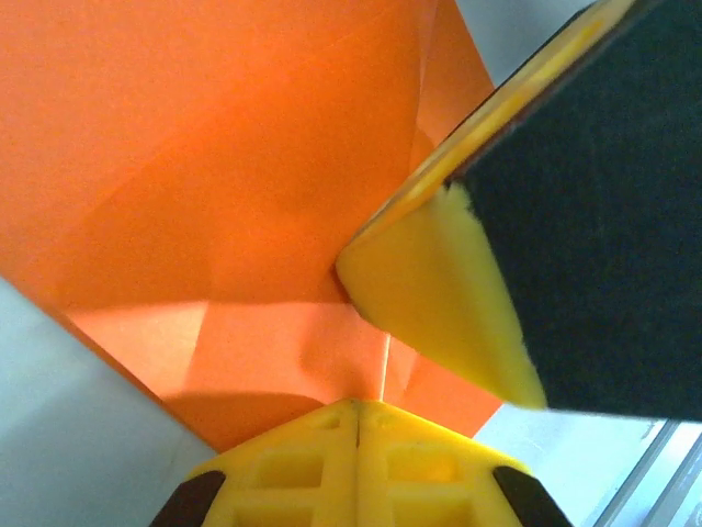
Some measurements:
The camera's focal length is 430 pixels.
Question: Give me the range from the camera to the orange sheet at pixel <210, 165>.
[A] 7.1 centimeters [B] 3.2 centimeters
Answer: A

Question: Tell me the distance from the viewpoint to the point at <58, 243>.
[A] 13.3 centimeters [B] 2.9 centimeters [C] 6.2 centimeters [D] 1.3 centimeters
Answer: C

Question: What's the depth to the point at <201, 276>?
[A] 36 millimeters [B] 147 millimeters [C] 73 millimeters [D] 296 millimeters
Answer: C

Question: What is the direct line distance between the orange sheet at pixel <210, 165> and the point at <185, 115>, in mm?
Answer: 8 millimeters

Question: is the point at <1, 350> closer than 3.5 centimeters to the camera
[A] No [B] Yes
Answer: A

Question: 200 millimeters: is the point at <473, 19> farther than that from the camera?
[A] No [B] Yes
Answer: A

